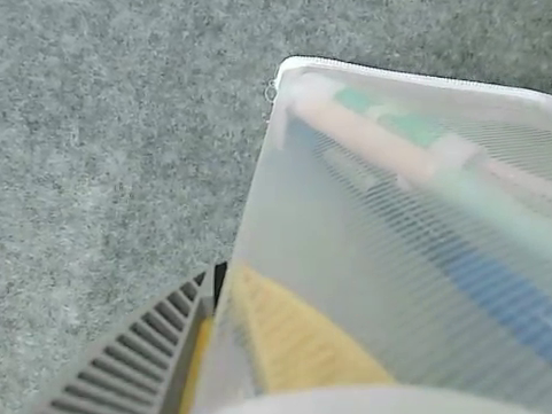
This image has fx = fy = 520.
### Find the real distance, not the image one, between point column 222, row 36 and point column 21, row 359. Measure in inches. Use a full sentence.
Taking depth into account, point column 222, row 36 and point column 21, row 359 are 7.1in apart.

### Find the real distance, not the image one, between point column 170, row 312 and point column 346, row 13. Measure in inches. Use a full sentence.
Taking depth into account, point column 170, row 312 and point column 346, row 13 are 6.8in apart.

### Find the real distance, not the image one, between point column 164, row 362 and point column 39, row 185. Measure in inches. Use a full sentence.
Taking depth into account, point column 164, row 362 and point column 39, row 185 are 6.1in apart.

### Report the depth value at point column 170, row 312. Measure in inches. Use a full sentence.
From the lens, point column 170, row 312 is about 4.3in away.

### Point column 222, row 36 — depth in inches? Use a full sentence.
Seen from the camera, point column 222, row 36 lies at a depth of 7.8in.

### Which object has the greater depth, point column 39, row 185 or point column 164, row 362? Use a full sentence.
As for point column 39, row 185 and point column 164, row 362, the farther away is point column 39, row 185.

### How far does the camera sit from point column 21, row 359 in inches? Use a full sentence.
Relative to the camera, point column 21, row 359 sits at a depth of 9.8in.

